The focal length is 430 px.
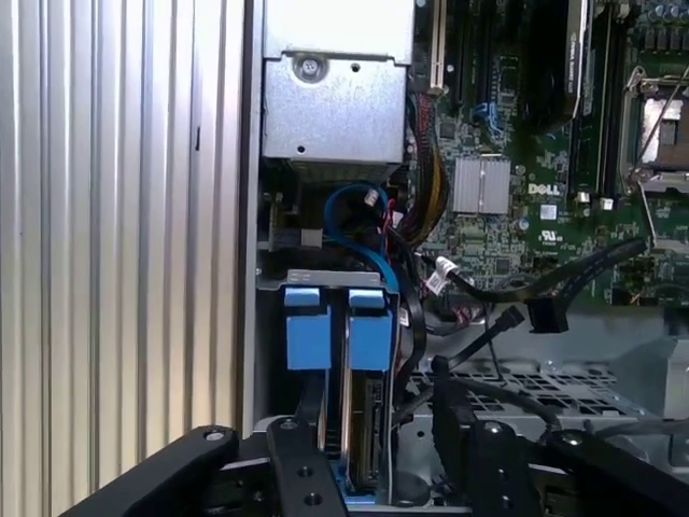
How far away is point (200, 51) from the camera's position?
34.4 cm

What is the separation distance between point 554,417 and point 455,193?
6.72 inches

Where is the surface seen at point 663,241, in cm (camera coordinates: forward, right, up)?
(31.6, 24.0, 1.6)

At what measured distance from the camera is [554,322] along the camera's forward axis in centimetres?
15.8

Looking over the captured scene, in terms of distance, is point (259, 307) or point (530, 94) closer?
point (259, 307)

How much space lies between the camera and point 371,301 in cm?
19.9

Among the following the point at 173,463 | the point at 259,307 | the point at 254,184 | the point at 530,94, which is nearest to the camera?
the point at 173,463

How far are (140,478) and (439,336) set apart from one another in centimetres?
29.5

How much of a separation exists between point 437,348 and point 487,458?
0.27 m

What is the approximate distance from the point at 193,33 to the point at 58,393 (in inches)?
12.50

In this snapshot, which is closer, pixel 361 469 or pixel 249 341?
pixel 249 341

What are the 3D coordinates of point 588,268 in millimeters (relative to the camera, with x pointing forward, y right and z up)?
(200, 115, -3)

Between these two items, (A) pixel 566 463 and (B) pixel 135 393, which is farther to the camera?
(B) pixel 135 393

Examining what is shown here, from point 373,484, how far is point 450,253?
187 millimetres

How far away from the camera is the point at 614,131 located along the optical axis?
0.33m

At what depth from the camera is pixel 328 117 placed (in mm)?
187

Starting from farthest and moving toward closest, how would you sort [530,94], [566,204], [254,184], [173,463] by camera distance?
1. [566,204]
2. [530,94]
3. [254,184]
4. [173,463]

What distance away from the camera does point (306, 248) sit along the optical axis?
0.25 m

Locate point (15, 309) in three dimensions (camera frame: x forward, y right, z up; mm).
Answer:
(347, -272, -38)

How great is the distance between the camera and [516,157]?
0.34 meters

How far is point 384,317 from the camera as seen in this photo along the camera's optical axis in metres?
0.20

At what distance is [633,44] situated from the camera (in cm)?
33.3

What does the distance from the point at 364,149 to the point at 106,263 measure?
0.872ft
